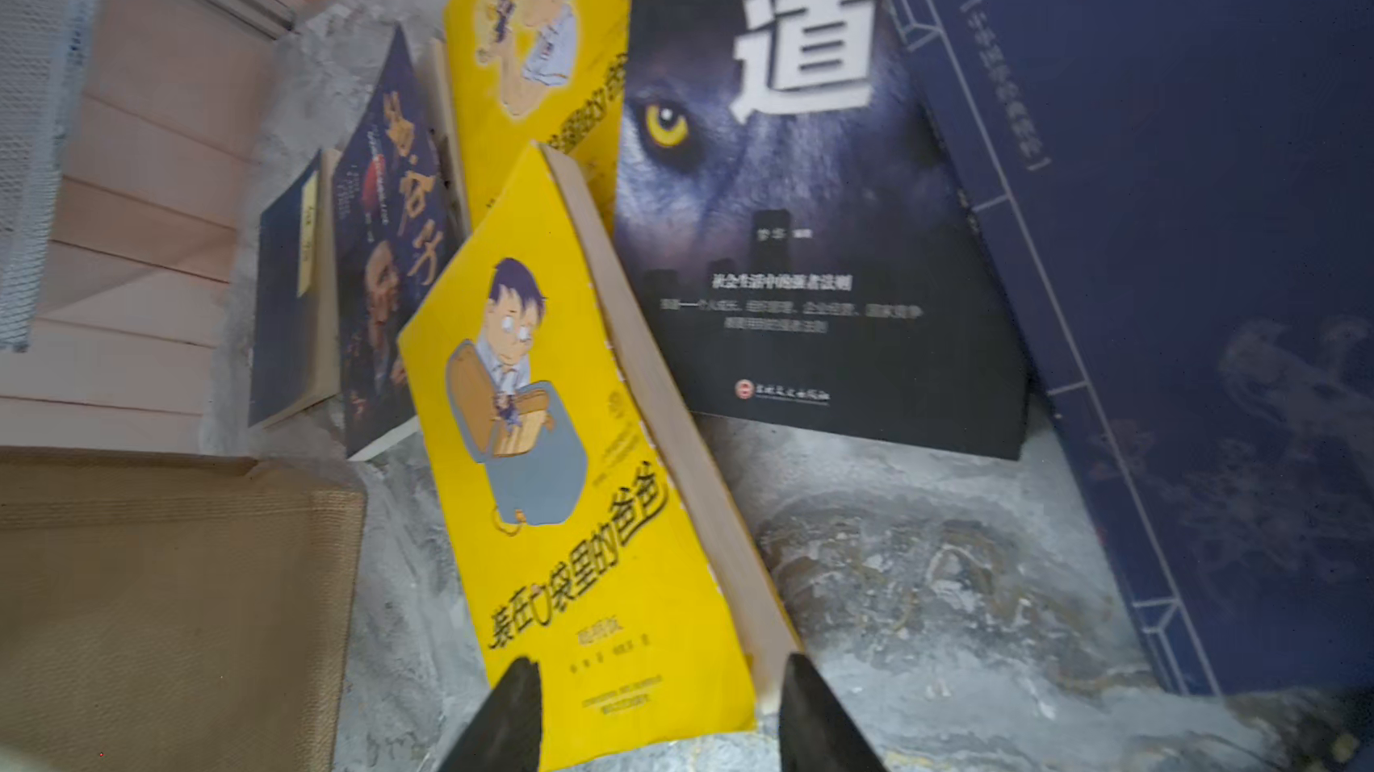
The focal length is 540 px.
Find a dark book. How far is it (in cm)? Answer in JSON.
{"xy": [395, 236], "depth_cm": 34.3}
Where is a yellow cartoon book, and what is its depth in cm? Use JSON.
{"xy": [541, 1], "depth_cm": 28.6}
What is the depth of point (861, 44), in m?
0.173
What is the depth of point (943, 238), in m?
0.159
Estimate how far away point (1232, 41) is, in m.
0.119
